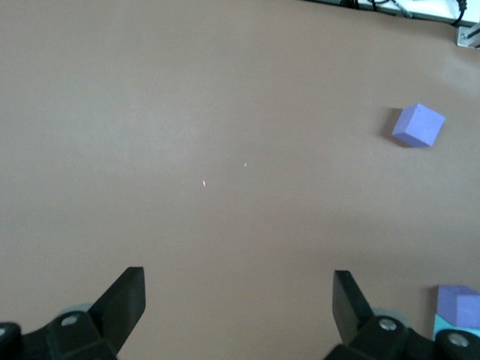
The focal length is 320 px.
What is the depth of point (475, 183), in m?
0.663
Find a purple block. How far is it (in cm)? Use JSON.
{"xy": [417, 128], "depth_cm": 59.8}
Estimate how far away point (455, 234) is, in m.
0.659
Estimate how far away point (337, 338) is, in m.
0.646
